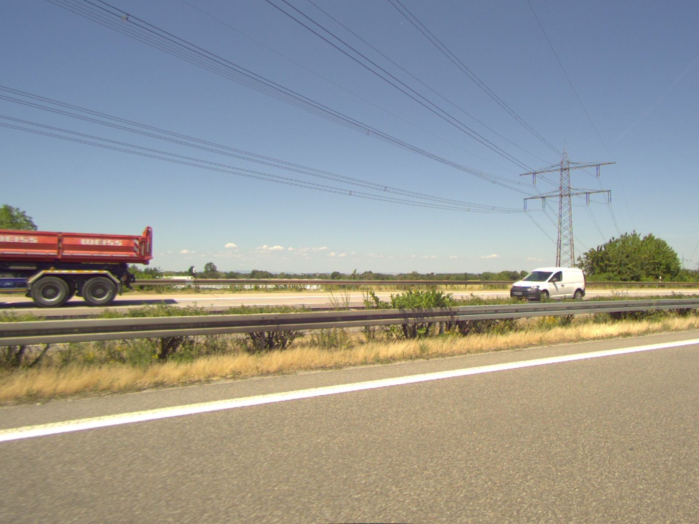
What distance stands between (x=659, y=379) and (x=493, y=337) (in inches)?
137

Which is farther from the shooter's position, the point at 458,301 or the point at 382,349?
the point at 458,301

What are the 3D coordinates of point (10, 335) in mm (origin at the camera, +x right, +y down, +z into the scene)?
(-4344, 910, 5776)

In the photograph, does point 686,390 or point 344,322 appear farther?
point 344,322

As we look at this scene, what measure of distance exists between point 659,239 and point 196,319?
63.0m

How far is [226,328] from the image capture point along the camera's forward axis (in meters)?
6.93

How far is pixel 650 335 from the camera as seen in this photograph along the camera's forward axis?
962 cm

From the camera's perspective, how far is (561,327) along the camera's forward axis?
1012 centimetres

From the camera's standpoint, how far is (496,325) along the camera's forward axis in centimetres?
965

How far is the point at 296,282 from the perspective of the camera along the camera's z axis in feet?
106

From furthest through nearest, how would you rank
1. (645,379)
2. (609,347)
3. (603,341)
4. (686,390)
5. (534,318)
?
(534,318) > (603,341) > (609,347) > (645,379) > (686,390)

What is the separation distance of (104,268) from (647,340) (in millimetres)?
17148

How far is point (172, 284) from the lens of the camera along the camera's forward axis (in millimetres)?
18459

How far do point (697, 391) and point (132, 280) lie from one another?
57.7 ft

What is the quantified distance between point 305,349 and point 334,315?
1.04 m

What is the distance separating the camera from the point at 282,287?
88.1ft

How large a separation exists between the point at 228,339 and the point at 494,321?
5.90 m

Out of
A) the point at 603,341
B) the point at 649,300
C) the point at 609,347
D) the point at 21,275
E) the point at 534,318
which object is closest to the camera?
the point at 609,347

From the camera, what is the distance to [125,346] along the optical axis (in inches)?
246

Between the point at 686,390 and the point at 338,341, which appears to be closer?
the point at 686,390

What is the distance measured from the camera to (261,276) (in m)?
25.9

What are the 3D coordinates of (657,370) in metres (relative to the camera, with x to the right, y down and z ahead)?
(4.67, 1.58, 6.25)

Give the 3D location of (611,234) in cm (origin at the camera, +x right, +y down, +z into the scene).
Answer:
(3724, -378, 5922)
